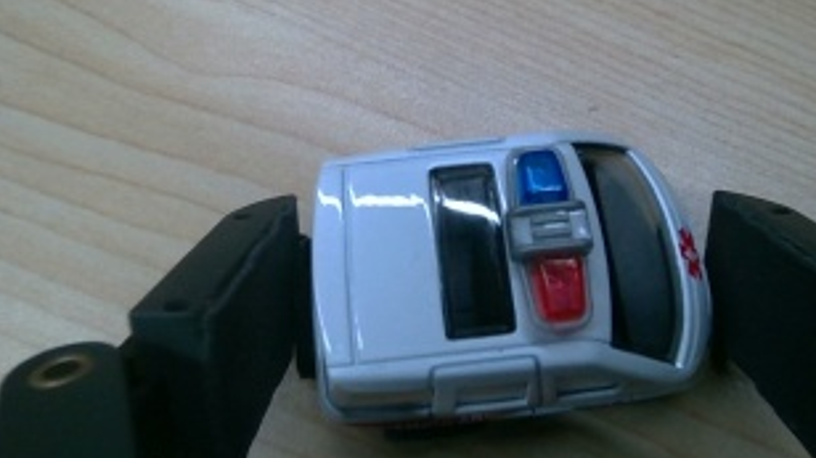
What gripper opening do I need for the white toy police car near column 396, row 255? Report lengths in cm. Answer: It's about 5.1 centimetres across.
